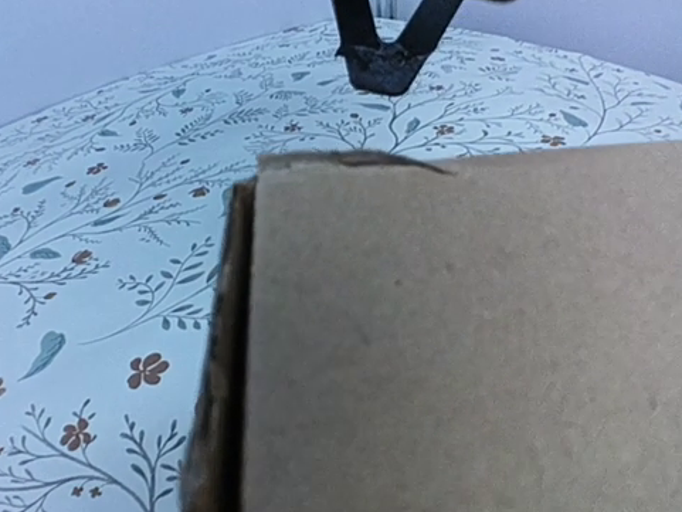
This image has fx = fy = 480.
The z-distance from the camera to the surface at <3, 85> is 15.9in.
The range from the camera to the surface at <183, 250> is 8.8in.
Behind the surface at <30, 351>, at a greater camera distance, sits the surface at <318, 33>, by 16.4in.
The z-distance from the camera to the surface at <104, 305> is 7.6in.
